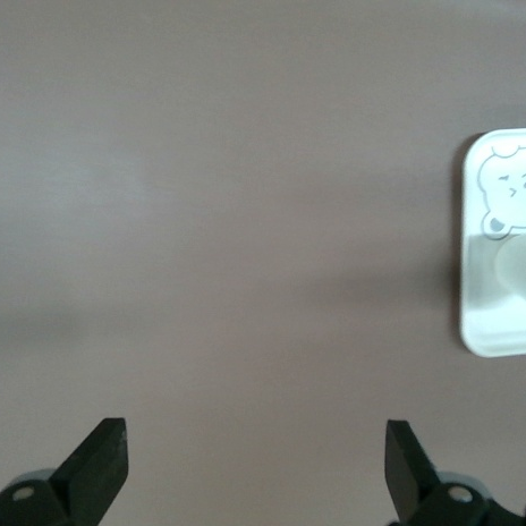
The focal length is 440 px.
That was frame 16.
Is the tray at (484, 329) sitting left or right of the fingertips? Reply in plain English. From the hand's current position, the tray at (484, 329) is to the right.
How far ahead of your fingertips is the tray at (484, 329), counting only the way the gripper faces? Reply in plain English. Along the tool axis, the tray at (484, 329) sits beyond the tool tip by 0.279 m.
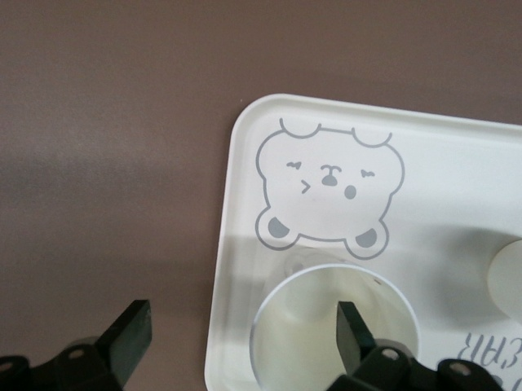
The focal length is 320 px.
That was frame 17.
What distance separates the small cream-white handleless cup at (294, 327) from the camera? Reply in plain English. The small cream-white handleless cup at (294, 327) appears at a camera distance of 0.211 m.
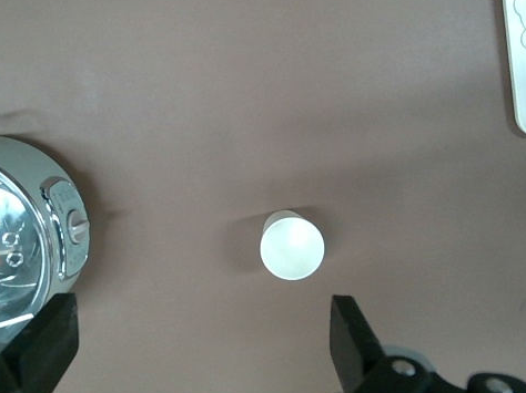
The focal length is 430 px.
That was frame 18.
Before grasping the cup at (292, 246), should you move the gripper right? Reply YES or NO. YES
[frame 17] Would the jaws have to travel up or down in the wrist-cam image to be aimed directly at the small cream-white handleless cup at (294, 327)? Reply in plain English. To face the small cream-white handleless cup at (294, 327) head-on, the arm should shift in its camera frame down.
